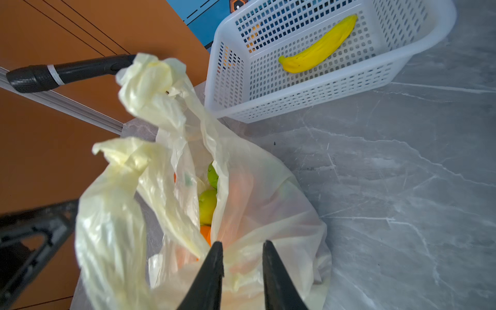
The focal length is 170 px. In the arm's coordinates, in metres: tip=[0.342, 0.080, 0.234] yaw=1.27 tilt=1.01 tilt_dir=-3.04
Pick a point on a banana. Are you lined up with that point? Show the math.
Banana: at (319, 45)
Where the gripper would land if lowered straight down: (316, 239)
Offset right in the image ≈ 0.067 m
Offset up in the image ≈ 0.312 m
Image right, in the arm's axes = (cos(yaw), sin(yaw)) = (cos(1.27), sin(1.27)) = (0.296, 0.955)
Image up, in the arm's axes = (-sin(yaw), cos(yaw)) = (-0.955, 0.296)
Move = offset right × image right + offset up × image up = 0.067 × (0.296, 0.955) + 0.312 × (-0.955, 0.296) = (-0.278, 0.156) m
Target = tip + move = (0.342, 0.080) + (-0.278, 0.156) = (0.064, 0.236) m
Length of the move = √((-0.278)² + 0.156²) = 0.319 m
Lined up (within 0.02 m)? 0.319 ≥ 0.02, so no
